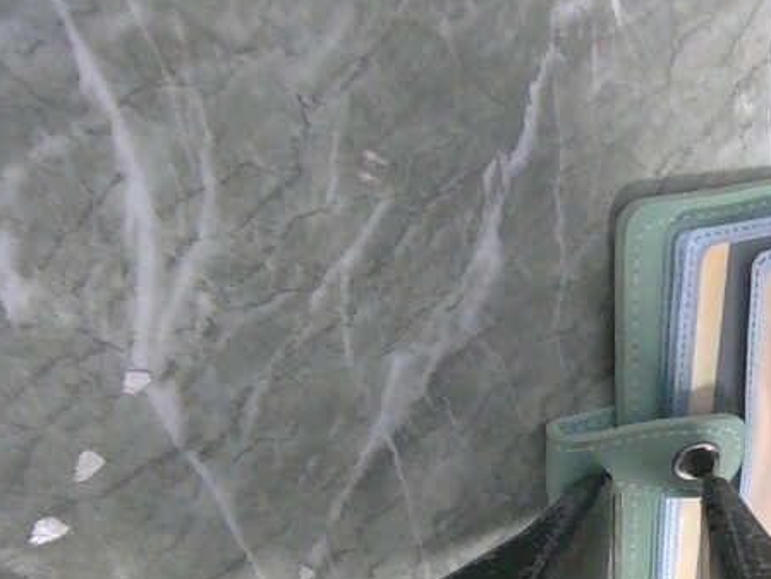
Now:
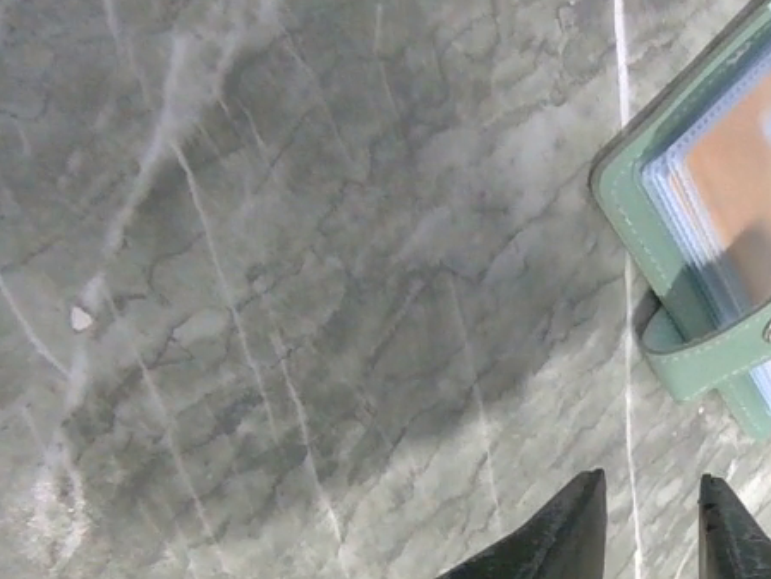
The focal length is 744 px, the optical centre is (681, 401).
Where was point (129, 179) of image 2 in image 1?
[352, 467]
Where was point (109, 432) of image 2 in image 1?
out of view
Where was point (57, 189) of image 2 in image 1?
[299, 485]
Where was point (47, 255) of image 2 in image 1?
[288, 532]
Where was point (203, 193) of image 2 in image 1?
[407, 466]
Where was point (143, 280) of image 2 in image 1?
[356, 538]
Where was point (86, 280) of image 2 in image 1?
[314, 545]
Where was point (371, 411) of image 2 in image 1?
out of view
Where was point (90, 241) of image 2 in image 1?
[319, 517]
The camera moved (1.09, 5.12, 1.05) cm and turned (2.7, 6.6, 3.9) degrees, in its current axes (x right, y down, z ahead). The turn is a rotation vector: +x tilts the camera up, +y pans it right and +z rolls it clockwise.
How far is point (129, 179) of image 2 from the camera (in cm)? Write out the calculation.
In image 1: (352, 467)
Lens distortion: too large to triangulate
Depth by eye ≈ 10.2 cm
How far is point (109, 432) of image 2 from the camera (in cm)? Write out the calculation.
In image 1: out of view, so can't triangulate
Depth by eye ≈ 11.3 cm
